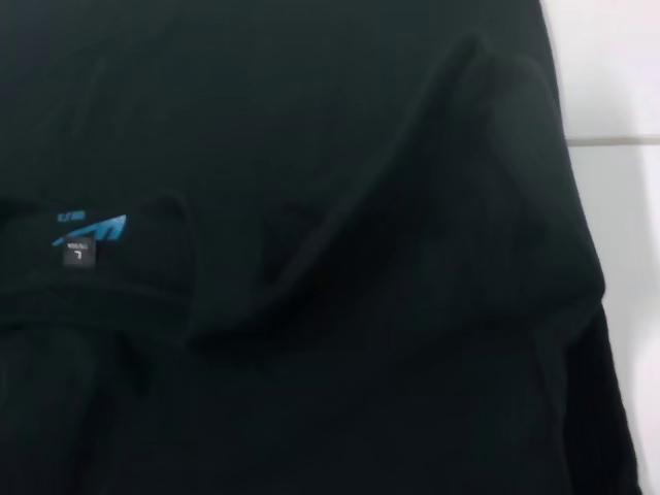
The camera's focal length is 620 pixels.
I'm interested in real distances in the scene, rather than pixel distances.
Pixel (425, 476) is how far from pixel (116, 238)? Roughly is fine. Approx. 19 centimeters
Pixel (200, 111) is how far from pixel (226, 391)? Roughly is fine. Approx. 17 centimeters
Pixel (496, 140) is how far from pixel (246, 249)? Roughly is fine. Approx. 12 centimeters
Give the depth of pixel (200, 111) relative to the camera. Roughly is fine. Approx. 34 centimeters
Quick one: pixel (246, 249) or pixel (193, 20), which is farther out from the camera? Pixel (193, 20)
